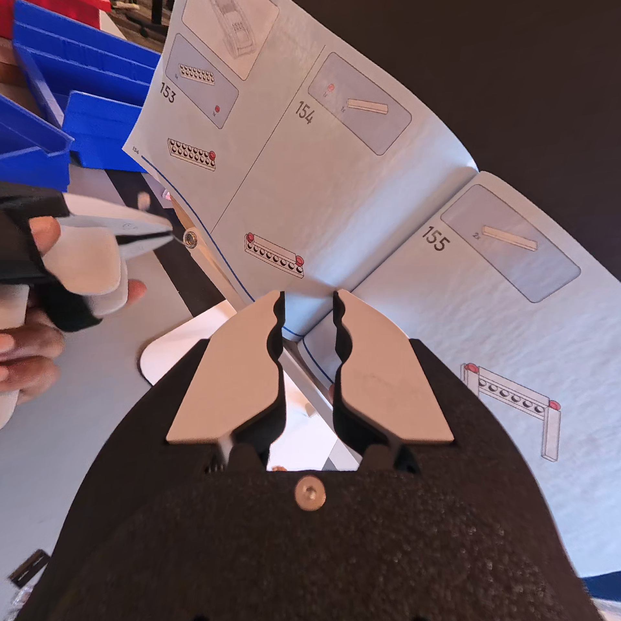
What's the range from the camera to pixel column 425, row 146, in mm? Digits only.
112
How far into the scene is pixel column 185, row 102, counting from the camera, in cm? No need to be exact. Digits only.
16
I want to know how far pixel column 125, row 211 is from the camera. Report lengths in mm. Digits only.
157
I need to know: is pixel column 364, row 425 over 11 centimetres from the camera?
no
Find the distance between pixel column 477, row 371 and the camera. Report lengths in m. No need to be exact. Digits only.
0.12
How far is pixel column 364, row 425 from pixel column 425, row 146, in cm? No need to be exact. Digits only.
12
